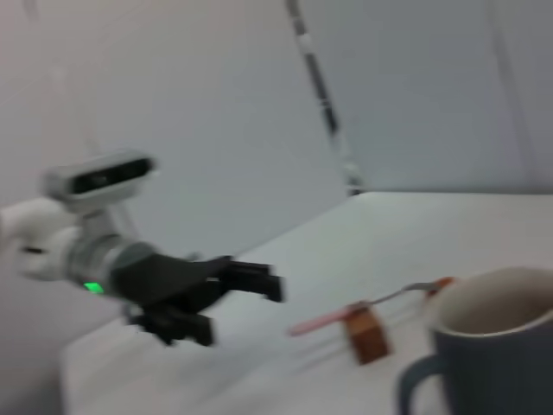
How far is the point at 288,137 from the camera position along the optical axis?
96.1 cm

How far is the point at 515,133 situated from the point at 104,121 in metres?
0.60

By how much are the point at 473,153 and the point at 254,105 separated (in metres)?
0.38

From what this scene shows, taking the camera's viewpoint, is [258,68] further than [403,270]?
Yes

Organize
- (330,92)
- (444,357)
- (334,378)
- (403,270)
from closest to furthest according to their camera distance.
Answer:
(444,357) < (334,378) < (403,270) < (330,92)

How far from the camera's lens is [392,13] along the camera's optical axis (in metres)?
0.78

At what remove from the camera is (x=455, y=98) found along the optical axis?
742 mm

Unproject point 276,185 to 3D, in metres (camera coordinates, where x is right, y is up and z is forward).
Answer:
(-0.010, 0.043, 0.958)

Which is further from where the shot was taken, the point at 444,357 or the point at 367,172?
the point at 367,172

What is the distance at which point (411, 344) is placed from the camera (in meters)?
0.46

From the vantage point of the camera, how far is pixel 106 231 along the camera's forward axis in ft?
1.64

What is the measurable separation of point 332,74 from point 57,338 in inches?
25.44

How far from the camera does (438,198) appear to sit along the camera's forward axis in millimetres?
818

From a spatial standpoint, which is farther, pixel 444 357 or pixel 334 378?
pixel 334 378

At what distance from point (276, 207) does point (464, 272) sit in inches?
18.31

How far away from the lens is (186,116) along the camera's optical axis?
88.5cm

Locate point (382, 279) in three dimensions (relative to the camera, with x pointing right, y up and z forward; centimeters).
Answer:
(11.5, -8.2, 60.3)

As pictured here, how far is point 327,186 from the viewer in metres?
1.00

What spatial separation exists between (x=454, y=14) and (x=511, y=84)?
0.390 feet

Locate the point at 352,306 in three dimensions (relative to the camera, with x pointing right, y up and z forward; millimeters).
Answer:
(67, -93, 499)

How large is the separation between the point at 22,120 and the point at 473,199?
2.213 feet

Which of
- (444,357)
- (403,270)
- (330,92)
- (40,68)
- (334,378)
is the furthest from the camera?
(330,92)

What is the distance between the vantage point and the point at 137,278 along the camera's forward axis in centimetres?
46.2
